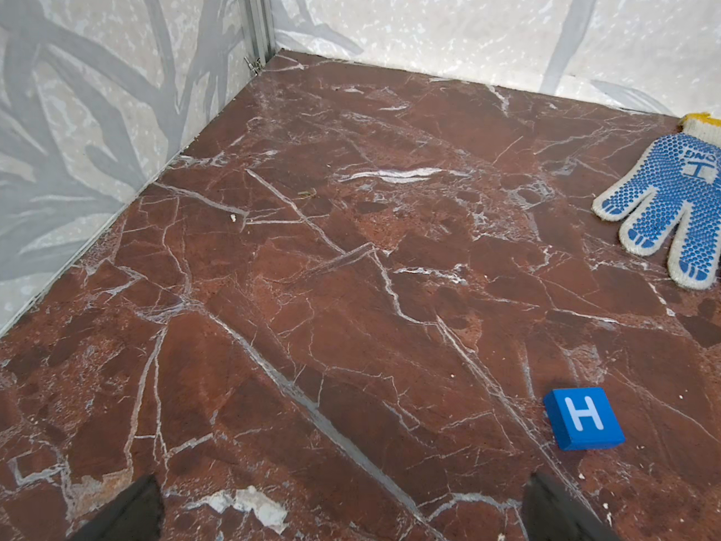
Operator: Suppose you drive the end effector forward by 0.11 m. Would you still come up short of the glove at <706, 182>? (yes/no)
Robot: Yes.
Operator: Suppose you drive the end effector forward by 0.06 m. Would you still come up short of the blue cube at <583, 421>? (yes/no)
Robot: Yes.
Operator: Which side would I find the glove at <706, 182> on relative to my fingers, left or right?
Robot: Confirmed: right.
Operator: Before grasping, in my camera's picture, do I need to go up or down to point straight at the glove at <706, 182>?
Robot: Up, in its own frame.
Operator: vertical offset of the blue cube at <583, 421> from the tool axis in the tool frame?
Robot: You'd move 0.072 m down.
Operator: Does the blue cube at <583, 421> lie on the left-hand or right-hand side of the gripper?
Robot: Right.
